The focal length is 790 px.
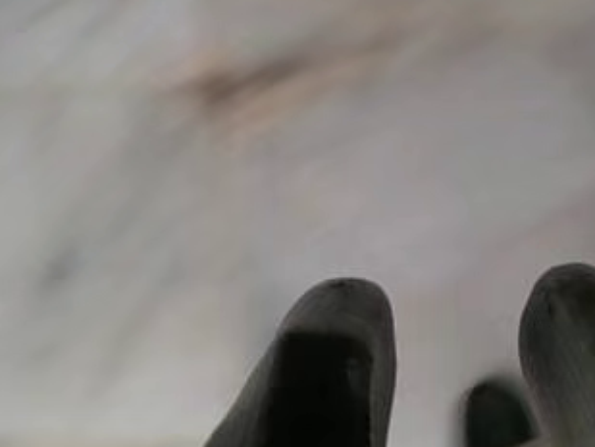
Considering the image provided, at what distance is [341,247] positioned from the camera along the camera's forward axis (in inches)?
27.27

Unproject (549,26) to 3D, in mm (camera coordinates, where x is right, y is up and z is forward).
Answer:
(242, 190, 734)

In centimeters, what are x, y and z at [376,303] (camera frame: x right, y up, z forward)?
(0.9, -0.9, 8.4)

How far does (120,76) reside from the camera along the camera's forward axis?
0.812m

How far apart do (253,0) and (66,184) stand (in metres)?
0.257

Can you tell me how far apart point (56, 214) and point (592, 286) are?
0.773m

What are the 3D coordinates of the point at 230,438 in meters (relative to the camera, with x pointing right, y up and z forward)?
(-0.006, -0.018, 0.068)

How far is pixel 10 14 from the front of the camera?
0.854m

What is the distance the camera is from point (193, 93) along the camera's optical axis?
0.781 meters

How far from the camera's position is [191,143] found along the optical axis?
768mm

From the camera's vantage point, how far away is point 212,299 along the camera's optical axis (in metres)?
0.726

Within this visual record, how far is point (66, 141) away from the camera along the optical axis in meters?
0.820

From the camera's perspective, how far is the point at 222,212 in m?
0.738

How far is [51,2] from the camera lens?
844 millimetres
